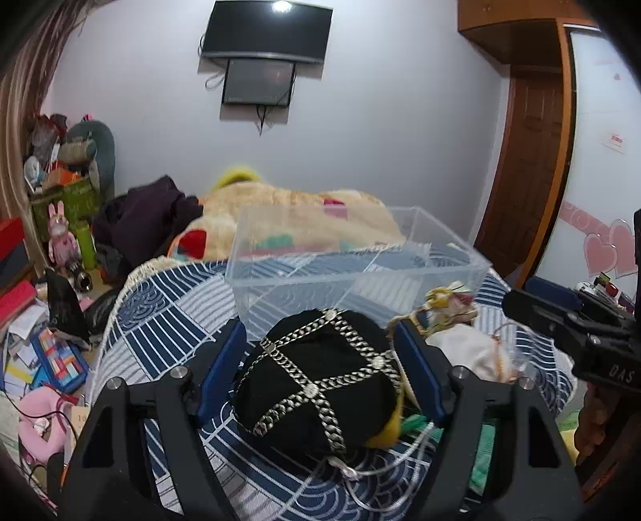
Taking depth into account, the surface at [321, 162] and the surface at [311, 68] are 63.9 centimeters apart.
The surface at [500, 130] is at a depth of 161.3 centimeters.
Looking through the camera, the surface at [124, 249] is about 49.2 centimeters away.
In the depth comparison of the surface at [261, 256] and the surface at [321, 162], the closer one is the surface at [261, 256].
